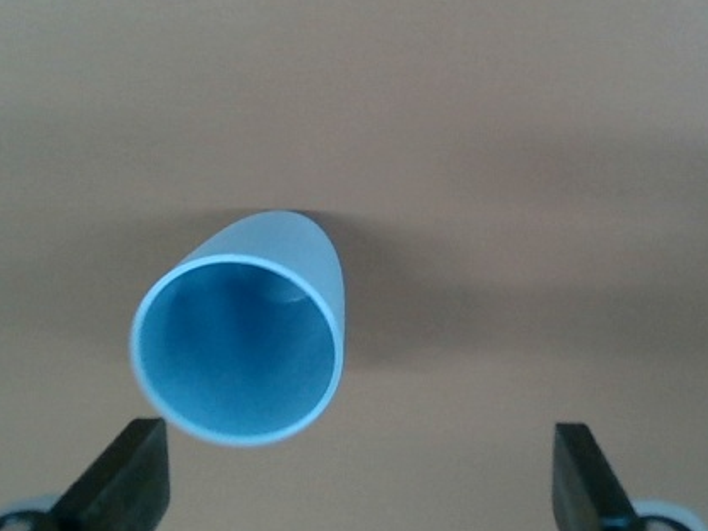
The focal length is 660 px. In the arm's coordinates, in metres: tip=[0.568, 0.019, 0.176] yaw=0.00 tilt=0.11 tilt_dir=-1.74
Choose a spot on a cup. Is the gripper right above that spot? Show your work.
Cup: at (238, 333)
Going straight down, the gripper lands at: (391, 236)
Offset right in the image: about -0.072 m
Offset up in the image: about -0.036 m
Image right, in the arm's axes = (cos(yaw), sin(yaw)) = (cos(0.00), sin(0.00)) = (1.000, 0.000)
Image up, in the arm's axes = (-sin(yaw), cos(yaw)) = (0.000, 1.000)
Move = offset right * image right + offset up * image up = -0.072 * (1.000, 0.000) + (-0.036) * (0.000, 1.000) = (-0.072, -0.036) m
New position = tip + move = (0.568, 0.019) + (-0.072, -0.036) = (0.496, -0.017) m
Length of the move = sqrt((-0.072)^2 + (-0.036)^2) = 0.080 m
Lined up (within 0.02 m)? 0.080 >= 0.02, so no
